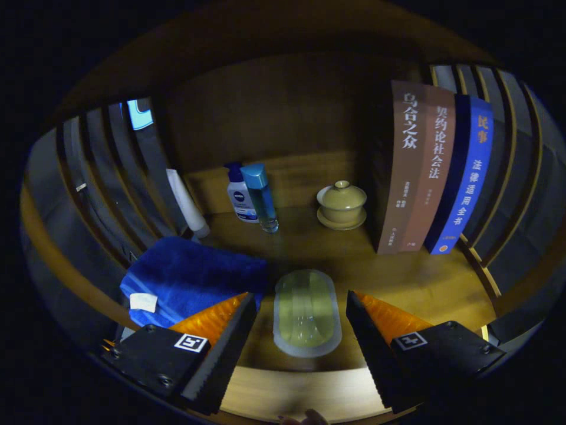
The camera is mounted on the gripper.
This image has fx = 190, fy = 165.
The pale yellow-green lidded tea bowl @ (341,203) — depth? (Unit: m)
About 0.28 m
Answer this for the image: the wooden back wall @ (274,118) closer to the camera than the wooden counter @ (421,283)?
No
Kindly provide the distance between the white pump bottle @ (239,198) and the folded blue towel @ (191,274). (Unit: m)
About 0.18 m
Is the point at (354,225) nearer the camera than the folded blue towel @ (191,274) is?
No
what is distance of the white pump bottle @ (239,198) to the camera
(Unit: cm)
About 34 cm
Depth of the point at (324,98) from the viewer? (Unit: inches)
About 10 in
